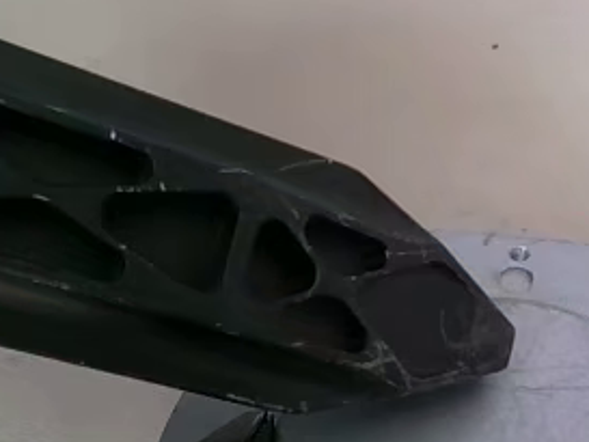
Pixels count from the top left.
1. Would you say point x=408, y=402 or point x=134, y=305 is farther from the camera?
point x=408, y=402
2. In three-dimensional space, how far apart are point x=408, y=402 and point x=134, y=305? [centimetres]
3.9 centimetres
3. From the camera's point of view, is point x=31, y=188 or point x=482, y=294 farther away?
point x=482, y=294
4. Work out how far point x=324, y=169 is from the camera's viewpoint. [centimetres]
9.1 centimetres
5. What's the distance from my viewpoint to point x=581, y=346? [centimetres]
10.3 centimetres
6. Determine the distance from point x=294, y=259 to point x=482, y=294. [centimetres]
2.5 centimetres
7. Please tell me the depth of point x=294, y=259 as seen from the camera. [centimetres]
8.7 centimetres
